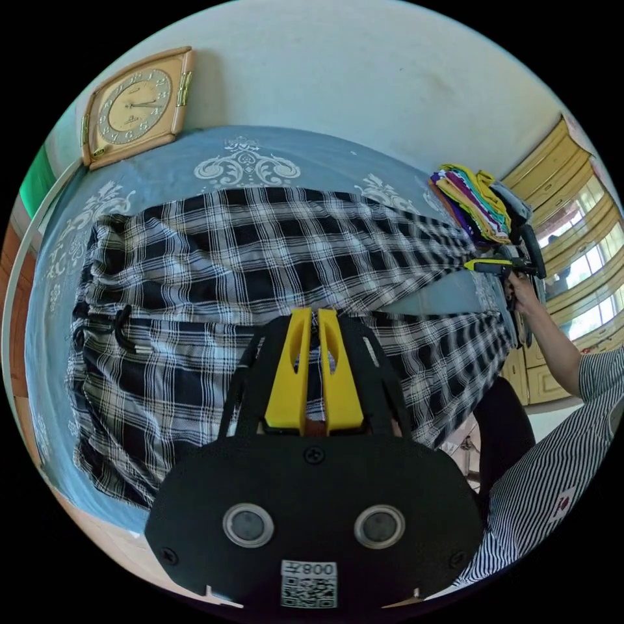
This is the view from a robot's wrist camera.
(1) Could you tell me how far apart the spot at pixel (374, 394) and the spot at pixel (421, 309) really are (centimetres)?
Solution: Best guess: 30.1 cm.
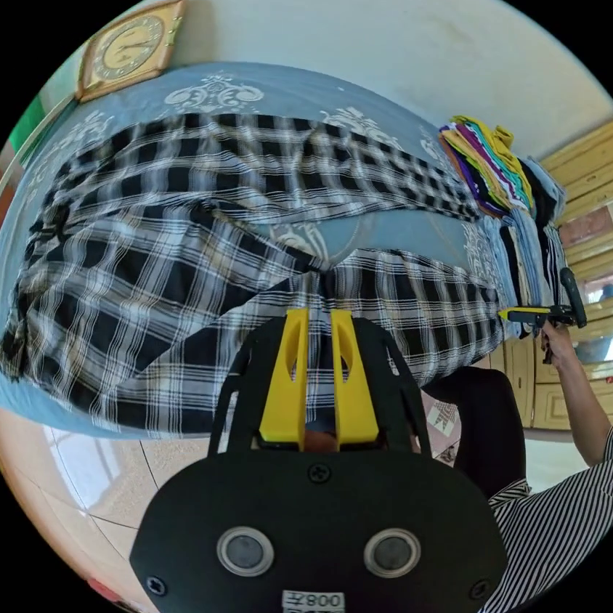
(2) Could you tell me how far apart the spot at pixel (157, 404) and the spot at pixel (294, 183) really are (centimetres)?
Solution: Best guess: 32.8 cm.
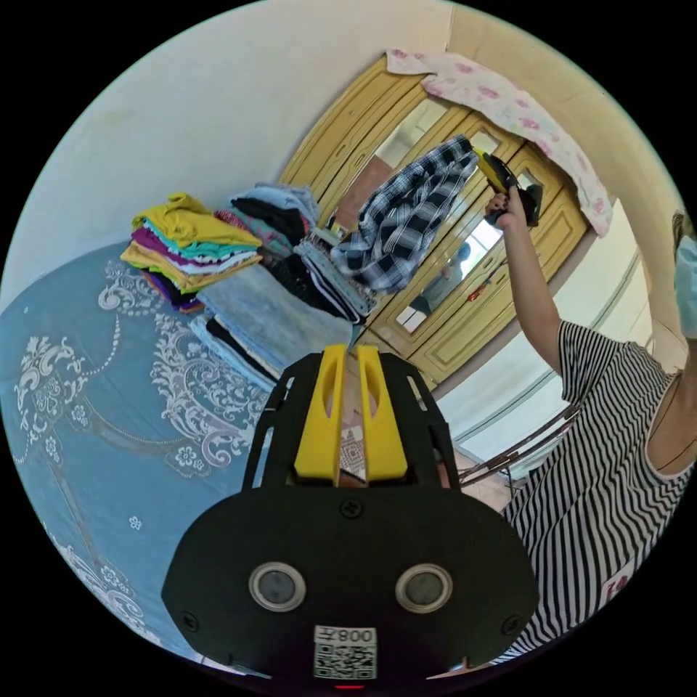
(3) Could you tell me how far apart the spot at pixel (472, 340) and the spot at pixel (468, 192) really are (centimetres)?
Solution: Best guess: 98.9 cm.
